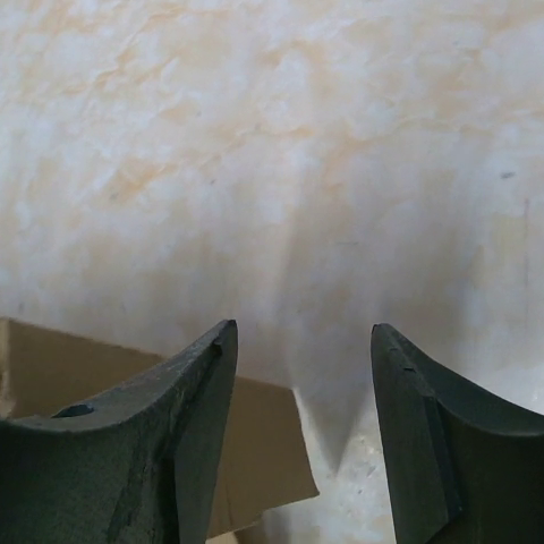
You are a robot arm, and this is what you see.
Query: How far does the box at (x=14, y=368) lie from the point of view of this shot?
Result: about 11.9 cm
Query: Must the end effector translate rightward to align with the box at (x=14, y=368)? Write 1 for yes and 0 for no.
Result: 0
